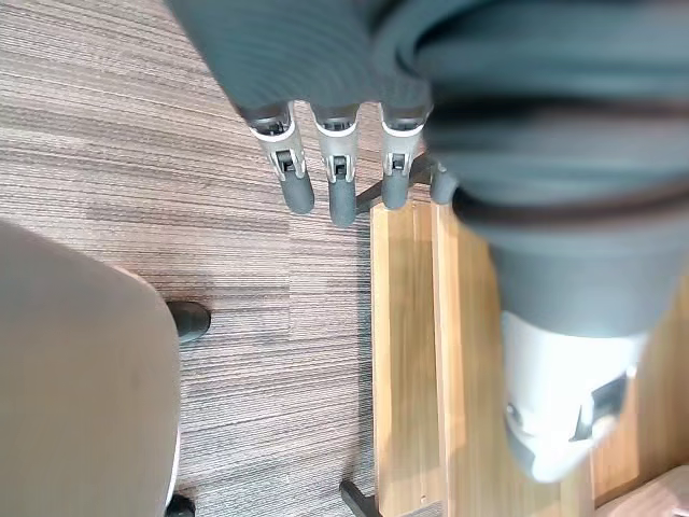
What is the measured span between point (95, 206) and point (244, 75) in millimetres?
533

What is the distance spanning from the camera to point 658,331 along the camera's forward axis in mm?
295

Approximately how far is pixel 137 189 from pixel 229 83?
523 mm

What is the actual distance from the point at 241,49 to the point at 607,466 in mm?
349

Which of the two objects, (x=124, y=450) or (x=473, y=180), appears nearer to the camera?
(x=473, y=180)

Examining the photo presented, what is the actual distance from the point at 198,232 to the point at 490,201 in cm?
54.2

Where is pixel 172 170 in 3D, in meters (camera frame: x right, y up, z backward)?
(-0.288, 0.155, -0.516)

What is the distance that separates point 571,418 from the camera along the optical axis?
0.074 meters

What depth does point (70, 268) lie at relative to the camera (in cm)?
11.9

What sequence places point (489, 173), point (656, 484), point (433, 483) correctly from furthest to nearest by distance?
point (433, 483) → point (656, 484) → point (489, 173)

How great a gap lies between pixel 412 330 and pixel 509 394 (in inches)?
19.84

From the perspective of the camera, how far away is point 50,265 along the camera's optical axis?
0.358 feet

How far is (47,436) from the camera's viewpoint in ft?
0.282

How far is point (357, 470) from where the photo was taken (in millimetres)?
628

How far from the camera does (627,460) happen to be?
0.835ft

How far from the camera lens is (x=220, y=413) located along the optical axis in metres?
0.527

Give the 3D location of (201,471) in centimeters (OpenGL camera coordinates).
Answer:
(-24.0, -31.9, -51.1)

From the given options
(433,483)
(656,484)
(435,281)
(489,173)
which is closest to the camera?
(489,173)

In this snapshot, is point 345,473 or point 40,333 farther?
point 345,473

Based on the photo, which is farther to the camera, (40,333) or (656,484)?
(656,484)

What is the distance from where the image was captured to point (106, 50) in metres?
0.486

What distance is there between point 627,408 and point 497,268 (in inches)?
11.35

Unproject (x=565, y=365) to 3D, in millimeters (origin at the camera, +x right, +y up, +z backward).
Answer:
(46, -21, -70)
